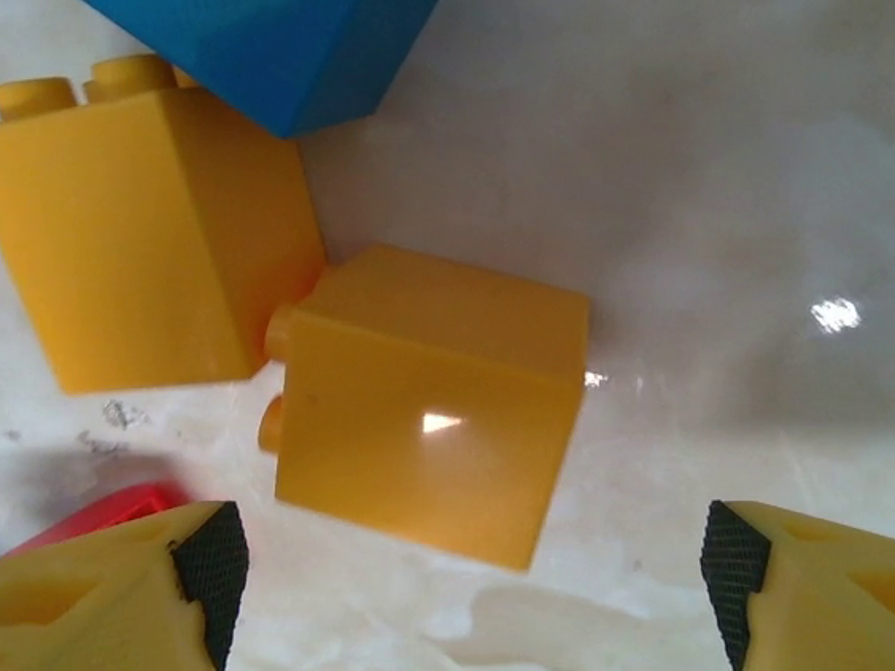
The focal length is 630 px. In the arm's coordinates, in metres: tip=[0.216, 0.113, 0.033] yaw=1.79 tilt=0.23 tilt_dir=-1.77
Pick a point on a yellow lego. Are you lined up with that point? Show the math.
Yellow lego: pixel (151, 221)
Going straight down, the gripper lands at: (476, 532)
Error right in the image ≈ -0.040 m
Error up in the image ≈ 0.047 m
Image right, in the arm's axes = (cos(yaw), sin(yaw)) = (cos(1.79), sin(1.79)) = (-0.217, 0.976)
Image up, in the arm's axes = (-sin(yaw), cos(yaw)) = (-0.976, -0.217)
Move = error right * image right + error up * image up = -0.040 * (-0.217, 0.976) + 0.047 * (-0.976, -0.217) = (-0.037, -0.049) m
Goal = tip + move = (0.216, 0.113) + (-0.037, -0.049) = (0.179, 0.064) m
Length of the move = sqrt((-0.037)^2 + (-0.049)^2) = 0.061 m
Lined up (within 0.02 m)? 0.061 >= 0.02, so no
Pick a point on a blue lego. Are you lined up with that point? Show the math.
Blue lego: pixel (293, 10)
Going straight down, the gripper lands at: (476, 532)
Error right in the image ≈ -0.018 m
Error up in the image ≈ 0.071 m
Image right, in the arm's axes = (cos(yaw), sin(yaw)) = (cos(1.79), sin(1.79)) = (-0.217, 0.976)
Image up, in the arm's axes = (-sin(yaw), cos(yaw)) = (-0.976, -0.217)
Move = error right * image right + error up * image up = -0.018 * (-0.217, 0.976) + 0.071 * (-0.976, -0.217) = (-0.065, -0.033) m
Goal = tip + move = (0.216, 0.113) + (-0.065, -0.033) = (0.151, 0.080) m
Length of the move = sqrt((-0.065)^2 + (-0.033)^2) = 0.073 m
Lined up (within 0.02 m)? 0.073 >= 0.02, so no
